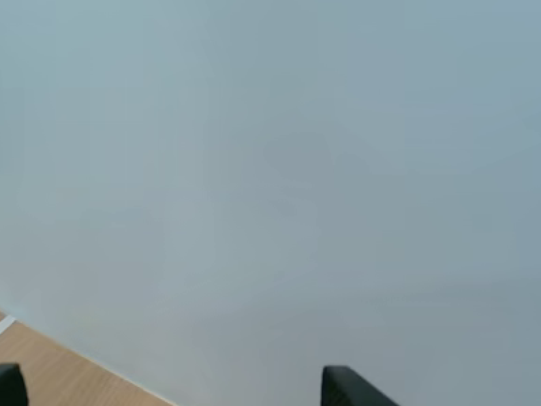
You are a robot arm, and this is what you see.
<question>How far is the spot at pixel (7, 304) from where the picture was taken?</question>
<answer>Approximately 0.523 meters</answer>
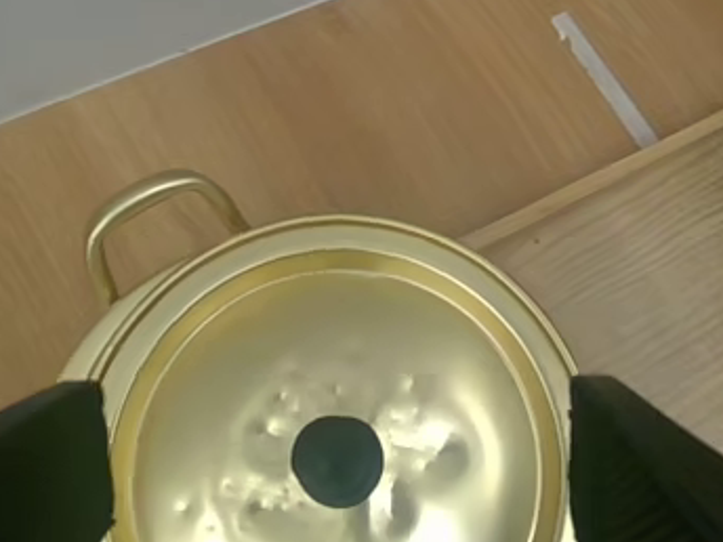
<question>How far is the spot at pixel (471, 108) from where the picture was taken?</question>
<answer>Approximately 0.402 meters</answer>
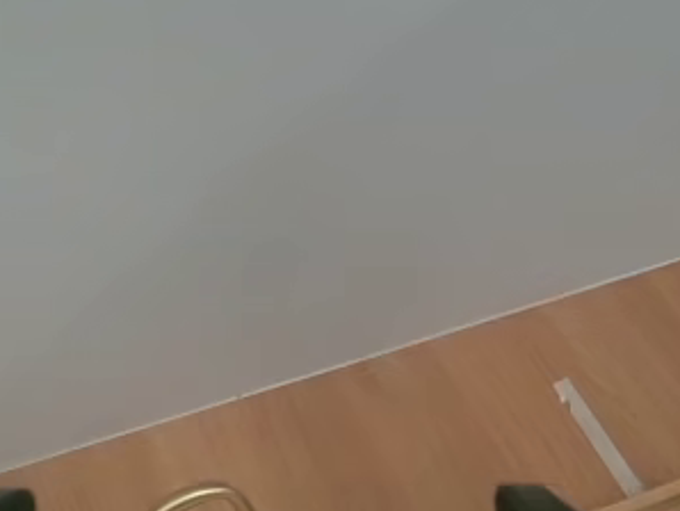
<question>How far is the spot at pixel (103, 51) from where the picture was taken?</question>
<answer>Approximately 0.316 meters</answer>
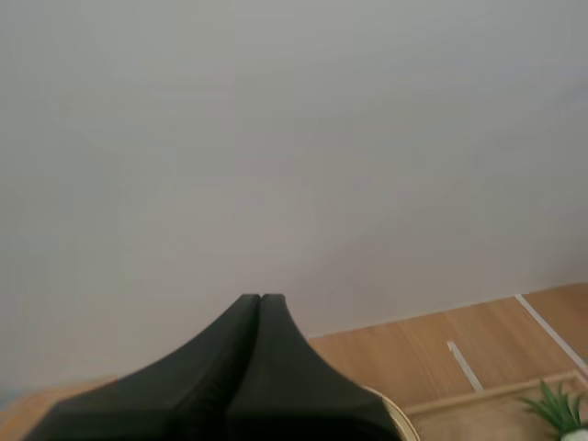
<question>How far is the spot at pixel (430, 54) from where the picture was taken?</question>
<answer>Approximately 0.320 meters</answer>
